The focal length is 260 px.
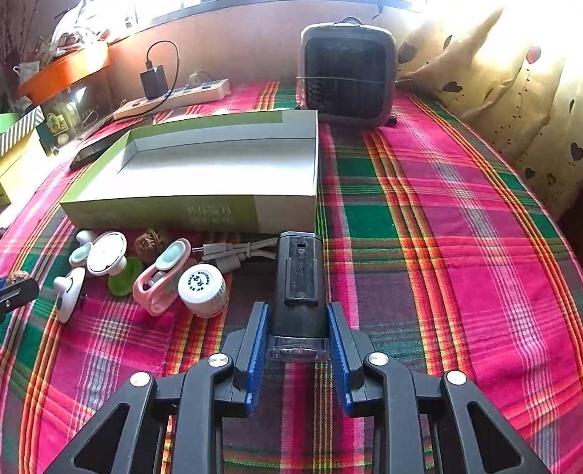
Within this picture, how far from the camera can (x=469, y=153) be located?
0.271 metres

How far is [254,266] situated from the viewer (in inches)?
6.51

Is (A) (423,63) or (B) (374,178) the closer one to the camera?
(B) (374,178)

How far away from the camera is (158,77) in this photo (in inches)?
15.76

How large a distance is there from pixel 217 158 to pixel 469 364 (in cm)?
27.9

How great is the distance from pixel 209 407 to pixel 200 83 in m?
0.550

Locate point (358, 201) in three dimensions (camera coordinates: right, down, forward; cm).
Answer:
(5.3, -2.9, 20.4)

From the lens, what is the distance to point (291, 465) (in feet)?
0.281

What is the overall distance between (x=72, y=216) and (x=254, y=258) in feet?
0.635

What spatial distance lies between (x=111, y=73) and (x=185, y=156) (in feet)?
1.821

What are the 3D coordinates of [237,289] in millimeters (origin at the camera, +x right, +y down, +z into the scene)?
(-33, 31, 155)

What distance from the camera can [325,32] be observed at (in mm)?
225

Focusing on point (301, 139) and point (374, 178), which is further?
point (301, 139)

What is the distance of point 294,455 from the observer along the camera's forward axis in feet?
0.292

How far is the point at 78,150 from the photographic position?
1.203ft

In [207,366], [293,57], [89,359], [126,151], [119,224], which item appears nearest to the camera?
[207,366]

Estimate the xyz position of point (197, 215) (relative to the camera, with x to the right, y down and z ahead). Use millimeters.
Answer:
(-66, -15, 174)

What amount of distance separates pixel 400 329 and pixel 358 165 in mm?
166

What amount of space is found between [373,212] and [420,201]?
48mm

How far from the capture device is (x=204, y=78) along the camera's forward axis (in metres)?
0.461

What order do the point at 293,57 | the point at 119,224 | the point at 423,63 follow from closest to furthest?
the point at 119,224 → the point at 423,63 → the point at 293,57

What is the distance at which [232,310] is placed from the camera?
145 millimetres
